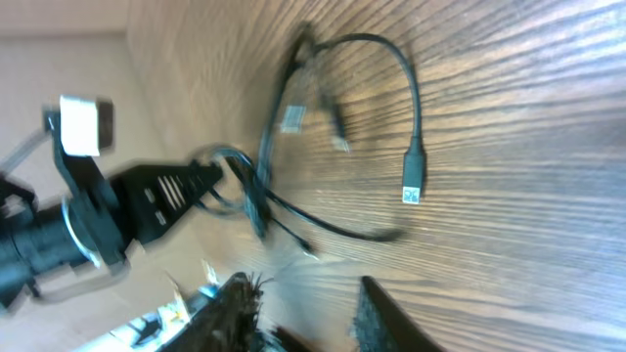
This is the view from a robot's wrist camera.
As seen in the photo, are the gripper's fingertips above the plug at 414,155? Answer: No
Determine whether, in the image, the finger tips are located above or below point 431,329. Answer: Above
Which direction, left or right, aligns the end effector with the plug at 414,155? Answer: right
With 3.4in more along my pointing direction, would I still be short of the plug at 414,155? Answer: Yes
